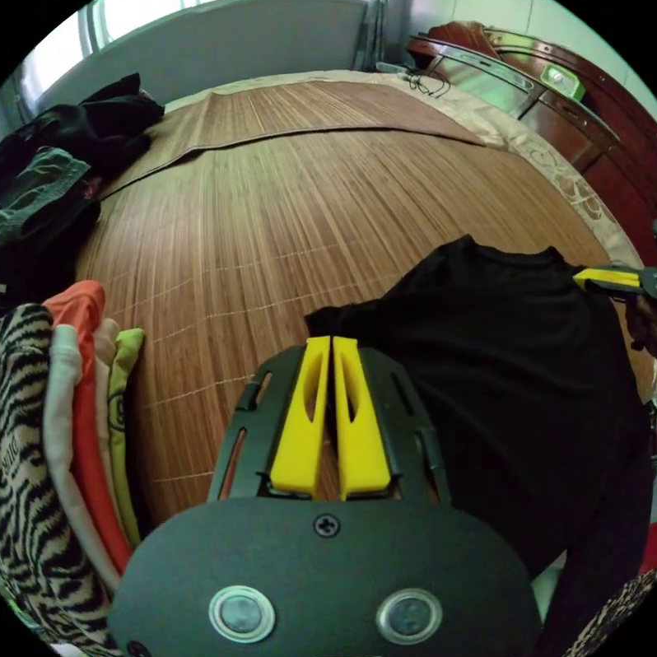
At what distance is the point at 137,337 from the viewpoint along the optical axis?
0.590ft

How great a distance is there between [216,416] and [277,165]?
347 mm

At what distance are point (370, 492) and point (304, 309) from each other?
0.168 metres

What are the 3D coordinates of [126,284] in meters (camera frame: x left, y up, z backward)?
(0.242, 0.057, -0.214)

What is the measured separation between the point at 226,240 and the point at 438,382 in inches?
10.15

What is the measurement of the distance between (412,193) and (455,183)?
0.114m

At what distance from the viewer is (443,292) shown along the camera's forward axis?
0.213 meters

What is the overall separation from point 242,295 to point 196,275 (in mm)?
62

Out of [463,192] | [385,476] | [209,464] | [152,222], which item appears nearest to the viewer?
[385,476]

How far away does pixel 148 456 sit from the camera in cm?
14.6

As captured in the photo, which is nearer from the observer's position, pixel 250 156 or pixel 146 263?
pixel 146 263

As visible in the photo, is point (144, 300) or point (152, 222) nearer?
point (144, 300)

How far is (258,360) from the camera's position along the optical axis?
191 mm

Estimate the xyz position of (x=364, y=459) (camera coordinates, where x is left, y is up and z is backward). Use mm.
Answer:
(-11, -41, -65)

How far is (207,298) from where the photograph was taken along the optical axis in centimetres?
20.8

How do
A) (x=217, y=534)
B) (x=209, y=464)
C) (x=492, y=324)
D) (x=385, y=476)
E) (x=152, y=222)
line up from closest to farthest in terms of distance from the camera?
(x=217, y=534) → (x=385, y=476) → (x=209, y=464) → (x=492, y=324) → (x=152, y=222)

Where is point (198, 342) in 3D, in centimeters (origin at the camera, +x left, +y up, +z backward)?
(11.6, -1.2, -19.0)

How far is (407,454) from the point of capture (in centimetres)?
6.5

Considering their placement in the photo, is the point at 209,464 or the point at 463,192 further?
the point at 463,192

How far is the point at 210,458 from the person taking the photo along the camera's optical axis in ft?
0.498

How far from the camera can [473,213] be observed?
286 mm

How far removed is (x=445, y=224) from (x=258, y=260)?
0.239m

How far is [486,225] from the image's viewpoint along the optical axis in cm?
27.8
